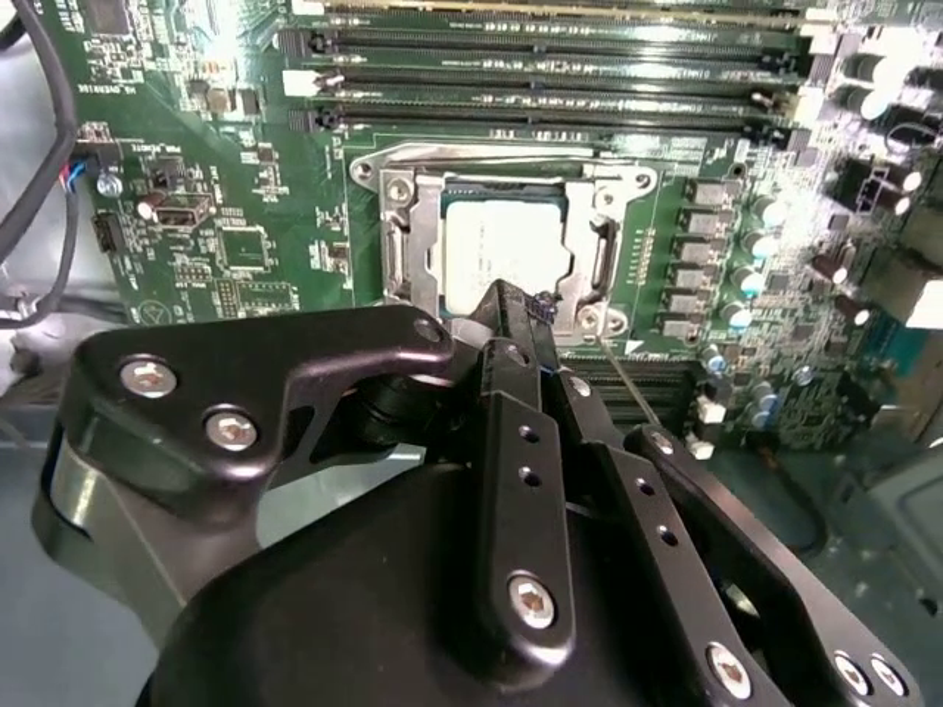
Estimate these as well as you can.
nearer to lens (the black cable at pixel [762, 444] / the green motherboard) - The green motherboard.
